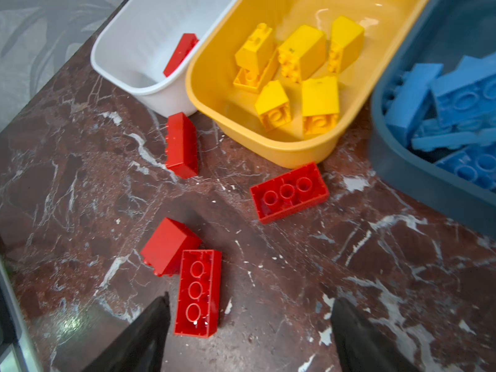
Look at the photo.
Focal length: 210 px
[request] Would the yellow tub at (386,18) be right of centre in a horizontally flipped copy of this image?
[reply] no
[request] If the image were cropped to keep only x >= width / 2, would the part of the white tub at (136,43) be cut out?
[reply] yes
